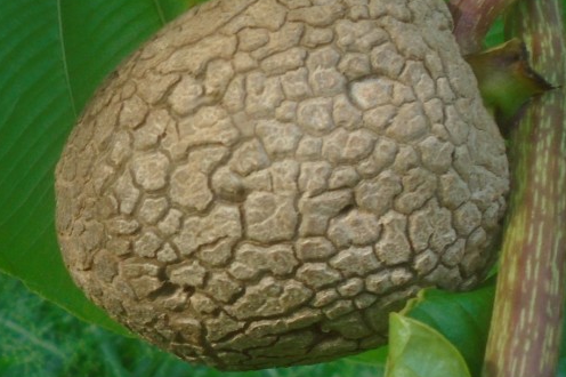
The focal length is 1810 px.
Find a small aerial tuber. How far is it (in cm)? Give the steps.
Position in the image: (285, 170)
Endpoints: (75, 281), (470, 72)
Apparent span = sqrt((470 - 75)^2 + (281 - 72)^2) = 447 px
Physical span ≈ 8.0 cm
Distance from the camera = focal length * physical span / apparent span = 1810 * 8.0 / 447 = 32.4 cm
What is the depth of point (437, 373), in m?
0.29
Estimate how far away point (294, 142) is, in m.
0.32
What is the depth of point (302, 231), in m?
0.32
